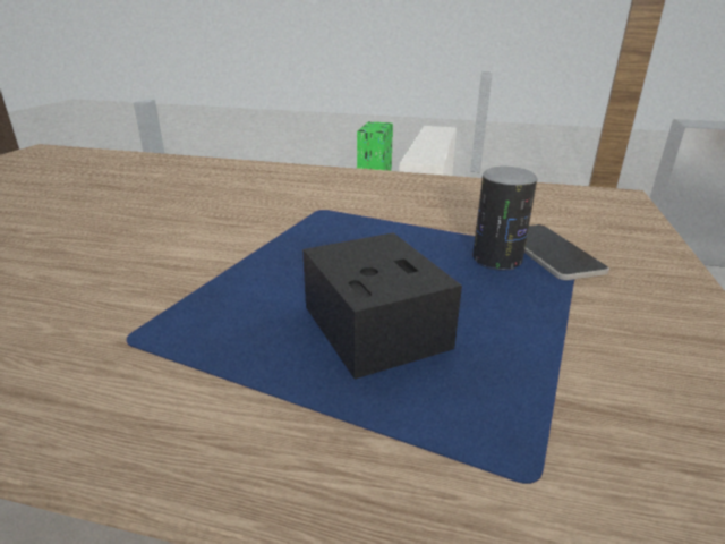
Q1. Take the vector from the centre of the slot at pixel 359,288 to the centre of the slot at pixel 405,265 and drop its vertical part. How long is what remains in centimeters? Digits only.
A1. 6

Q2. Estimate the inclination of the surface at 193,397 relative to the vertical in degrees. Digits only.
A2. 90

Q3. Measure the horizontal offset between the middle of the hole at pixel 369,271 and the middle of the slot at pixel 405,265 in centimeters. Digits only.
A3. 4

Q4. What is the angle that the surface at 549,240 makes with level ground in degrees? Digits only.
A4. 0

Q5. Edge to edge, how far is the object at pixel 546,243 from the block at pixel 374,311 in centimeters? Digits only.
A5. 20

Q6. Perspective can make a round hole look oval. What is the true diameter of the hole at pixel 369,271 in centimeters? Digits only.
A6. 2

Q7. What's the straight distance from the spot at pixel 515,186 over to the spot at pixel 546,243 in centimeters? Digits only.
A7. 15

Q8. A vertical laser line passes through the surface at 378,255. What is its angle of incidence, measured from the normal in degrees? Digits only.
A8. 0

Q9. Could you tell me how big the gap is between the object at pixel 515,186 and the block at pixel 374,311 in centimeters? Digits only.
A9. 13

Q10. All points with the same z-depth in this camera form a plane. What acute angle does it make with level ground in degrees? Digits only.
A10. 62

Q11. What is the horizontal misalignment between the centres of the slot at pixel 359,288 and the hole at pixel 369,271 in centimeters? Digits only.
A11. 3

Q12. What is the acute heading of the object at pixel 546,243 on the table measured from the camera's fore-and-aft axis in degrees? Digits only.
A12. 16

